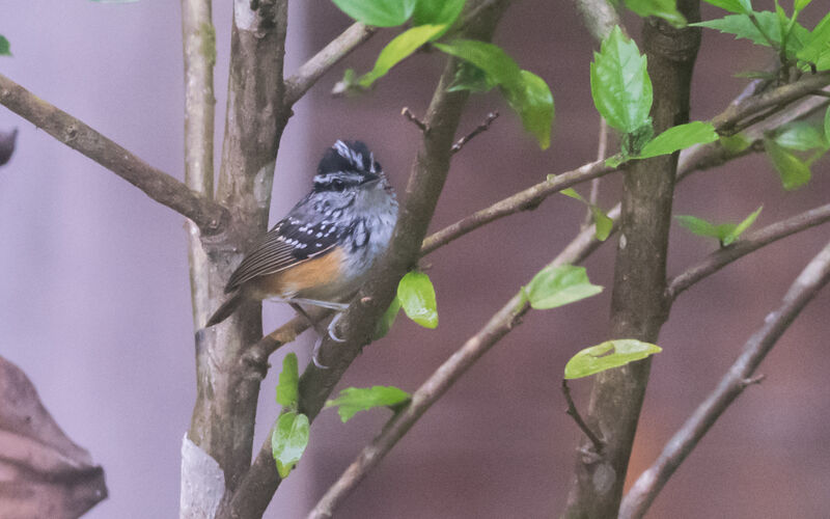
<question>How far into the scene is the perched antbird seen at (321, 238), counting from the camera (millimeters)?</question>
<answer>434</answer>
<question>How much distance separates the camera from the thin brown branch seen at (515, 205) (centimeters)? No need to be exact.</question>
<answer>35</answer>
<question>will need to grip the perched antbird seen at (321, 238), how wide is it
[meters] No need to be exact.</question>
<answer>0.05</answer>
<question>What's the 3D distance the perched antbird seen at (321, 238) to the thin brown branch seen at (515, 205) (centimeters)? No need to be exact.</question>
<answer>12</answer>
